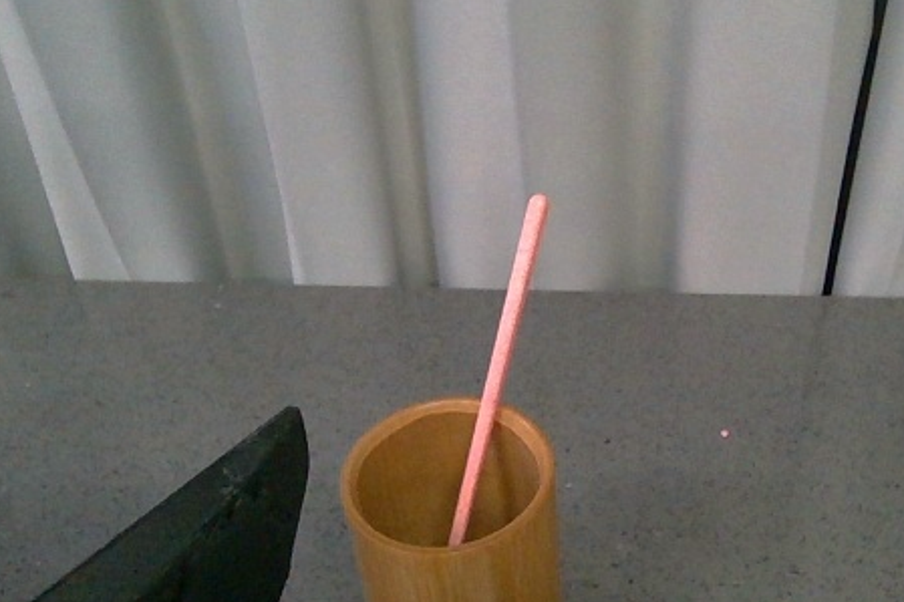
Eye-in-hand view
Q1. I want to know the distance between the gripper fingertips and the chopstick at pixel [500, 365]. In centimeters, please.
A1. About 22.7cm

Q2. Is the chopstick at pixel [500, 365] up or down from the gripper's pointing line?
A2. Down

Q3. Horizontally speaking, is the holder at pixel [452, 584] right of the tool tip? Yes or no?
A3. No

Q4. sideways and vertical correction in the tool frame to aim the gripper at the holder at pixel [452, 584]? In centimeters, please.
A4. Left: 4.4cm; down: 16.7cm

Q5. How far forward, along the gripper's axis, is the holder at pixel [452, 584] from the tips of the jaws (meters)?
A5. About 0.104m

